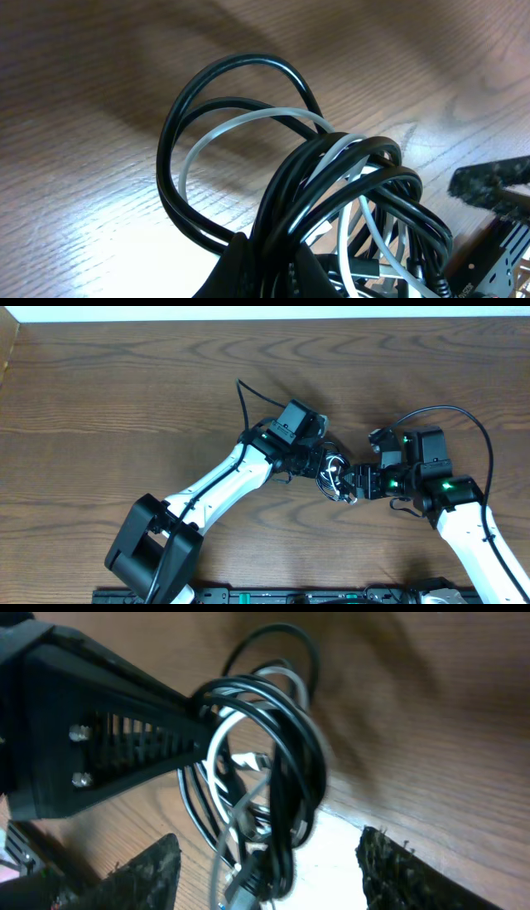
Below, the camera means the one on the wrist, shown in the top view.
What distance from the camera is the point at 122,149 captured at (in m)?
0.155

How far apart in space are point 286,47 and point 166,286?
179 millimetres

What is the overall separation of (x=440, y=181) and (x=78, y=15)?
0.350 m

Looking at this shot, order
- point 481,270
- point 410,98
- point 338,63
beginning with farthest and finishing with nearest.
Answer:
point 481,270, point 410,98, point 338,63

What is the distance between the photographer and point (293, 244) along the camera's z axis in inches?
3.22

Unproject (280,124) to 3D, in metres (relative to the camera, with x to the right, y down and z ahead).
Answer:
(0.011, -0.018, 0.202)

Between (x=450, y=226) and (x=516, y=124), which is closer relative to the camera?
(x=450, y=226)

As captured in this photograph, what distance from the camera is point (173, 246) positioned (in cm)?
17.3

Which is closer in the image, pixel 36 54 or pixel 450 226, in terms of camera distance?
pixel 36 54

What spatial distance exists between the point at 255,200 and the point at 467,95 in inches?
11.29

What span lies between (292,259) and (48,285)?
14.5 cm

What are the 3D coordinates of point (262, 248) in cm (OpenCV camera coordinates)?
(-0.1, 2.9, 8.1)

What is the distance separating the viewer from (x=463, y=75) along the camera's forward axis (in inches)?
12.11

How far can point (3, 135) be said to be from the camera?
130 mm

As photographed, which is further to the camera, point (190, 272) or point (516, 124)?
point (516, 124)

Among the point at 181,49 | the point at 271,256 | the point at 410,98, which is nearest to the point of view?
the point at 271,256

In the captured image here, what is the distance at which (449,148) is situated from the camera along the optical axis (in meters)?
0.309

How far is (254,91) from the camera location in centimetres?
18.9

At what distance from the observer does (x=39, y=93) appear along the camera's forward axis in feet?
0.443

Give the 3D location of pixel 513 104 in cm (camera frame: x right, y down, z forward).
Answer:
(34.4, -6.2, 37.3)

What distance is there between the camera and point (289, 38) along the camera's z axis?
0.199m

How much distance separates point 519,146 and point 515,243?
5.55 inches

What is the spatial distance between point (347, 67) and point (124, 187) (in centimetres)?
18.6
